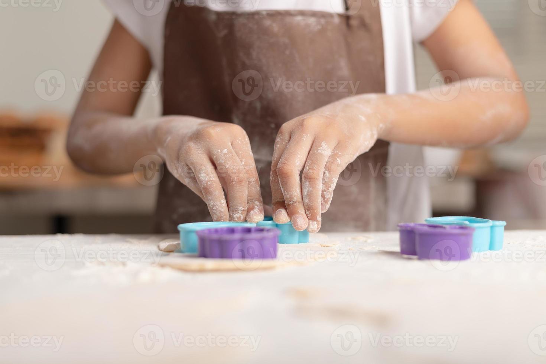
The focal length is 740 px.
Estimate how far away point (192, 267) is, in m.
0.656
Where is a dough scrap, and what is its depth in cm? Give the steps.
Location: (218, 265)
Edge pixels: (159, 263), (288, 265)
Size in the image = √((288 − 159)² + (265 − 263)²) = 129 px
Actual size ≈ 11.5 cm
Distance = focal length × actual size ÷ size in the image = 740 × 11.5 ÷ 129 = 66.0 cm
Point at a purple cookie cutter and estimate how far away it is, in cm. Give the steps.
Location: (238, 243)
Edge pixels: (198, 243), (277, 243)
Size in the image = 277 − 198 = 79 px
Actual size ≈ 7.2 cm
Distance = focal length × actual size ÷ size in the image = 740 × 7.2 ÷ 79 = 67.4 cm
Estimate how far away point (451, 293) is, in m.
0.604
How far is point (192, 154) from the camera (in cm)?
81.6
